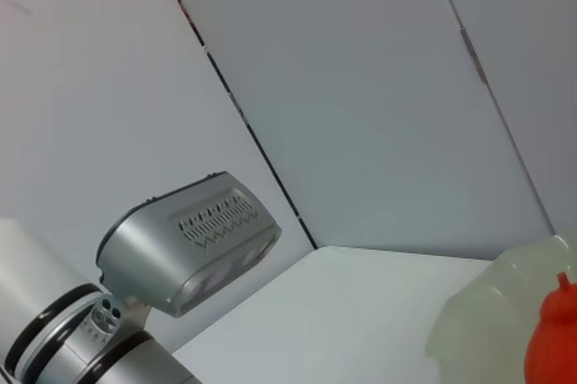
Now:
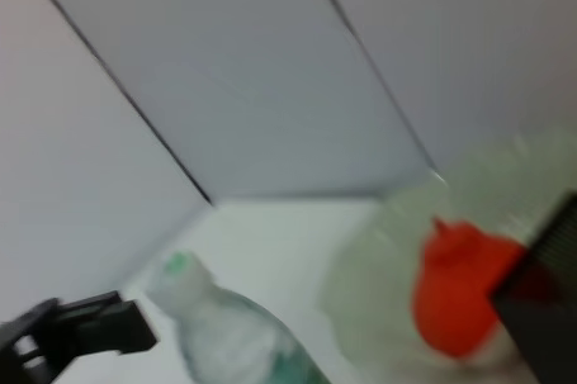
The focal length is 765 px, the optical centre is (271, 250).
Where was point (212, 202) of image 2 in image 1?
[317, 247]
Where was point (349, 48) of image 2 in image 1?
[482, 104]
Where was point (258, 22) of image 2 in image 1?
[392, 72]
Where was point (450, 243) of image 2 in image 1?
[573, 300]
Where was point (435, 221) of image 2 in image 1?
[559, 276]
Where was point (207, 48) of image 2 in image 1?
[337, 95]
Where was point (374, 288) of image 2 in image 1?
[484, 341]
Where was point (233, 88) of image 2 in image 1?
[358, 135]
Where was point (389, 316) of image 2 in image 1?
[498, 371]
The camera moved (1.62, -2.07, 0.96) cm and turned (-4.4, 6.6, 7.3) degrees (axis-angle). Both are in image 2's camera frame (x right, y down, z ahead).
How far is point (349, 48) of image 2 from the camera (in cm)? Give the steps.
In image 1: (482, 104)
Lens distortion: small
Without the rotation = (482, 104) rotated by (4.4, -6.6, -7.3) degrees = (369, 26)
Shift in y = 26 − 48 = -22 px
Pixels from centre = 26 − 250 = -224 px
Depth = (focal length × move down − pixels from centre × move ahead) ÷ shift = (765 × (-2.07) − (-224) × 0.96) ÷ (-22) = (-1583.55 − (-215.04)) ÷ (-22) = -1368.51 ÷ (-22) = 62.2 cm
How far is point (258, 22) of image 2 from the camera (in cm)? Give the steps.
In image 1: (392, 72)
Lens distortion: small
Without the rotation = (392, 72) rotated by (4.4, -6.6, -7.3) degrees = (277, 2)
Shift in y = 2 − 22 = -20 px
Pixels from centre = 2 − 250 = -248 px
Depth = (focal length × move down − pixels from centre × move ahead) ÷ shift = (765 × (-2.07) − (-248) × 0.96) ÷ (-20) = (-1583.55 − (-238.08)) ÷ (-20) = -1345.47 ÷ (-20) = 67.3 cm
